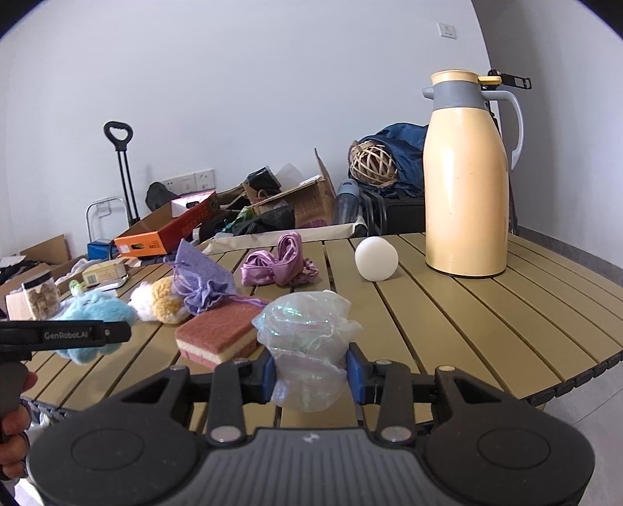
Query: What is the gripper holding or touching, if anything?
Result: The gripper has a crumpled piece of clear, shiny plastic between its jaws.
Query: please estimate depth for the white ball at [376, 259]
(in mm) Answer in JSON.
Result: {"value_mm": 403}
Query: Which sits in front relative to the camera, the red-topped sponge at [218, 335] or pixel [68, 242]? Answer in JSON.
Result: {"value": "red-topped sponge at [218, 335]"}
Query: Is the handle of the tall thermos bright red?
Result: No, its handle is grey.
Query: Would pixel [309, 59] be more than 500 millimeters from the camera in this shot? Answer in JSON.
Result: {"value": true}
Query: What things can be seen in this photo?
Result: A slatted table holds a thermos, a white ball, a sponge, a bundle of purple cord, a purple pouch, fluffy items and some clear plastic, with boxes and clutter behind it.
Query: depth check: pixel [402, 356] beyond the tall yellow thermos at [465, 187]? Answer in JSON.
Result: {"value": false}
